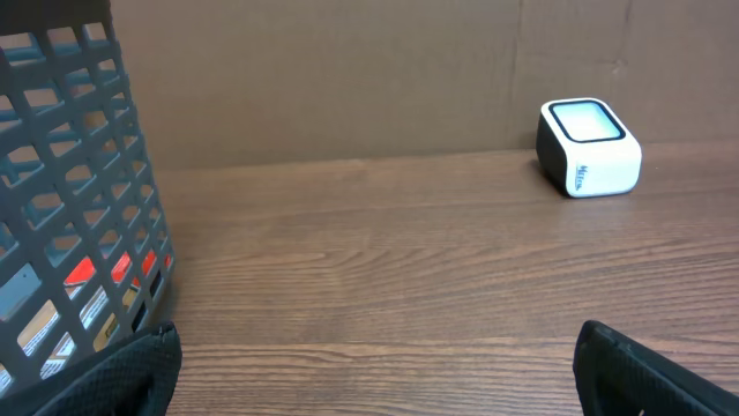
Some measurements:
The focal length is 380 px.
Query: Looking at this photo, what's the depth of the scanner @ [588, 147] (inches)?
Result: 17.4in.
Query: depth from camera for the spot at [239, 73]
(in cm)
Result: 59.7cm.
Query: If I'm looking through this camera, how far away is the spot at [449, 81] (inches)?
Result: 22.6in.
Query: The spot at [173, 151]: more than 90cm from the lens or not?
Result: No.
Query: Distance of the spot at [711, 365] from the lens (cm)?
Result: 25.9cm.
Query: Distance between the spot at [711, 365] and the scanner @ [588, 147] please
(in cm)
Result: 26.0cm.
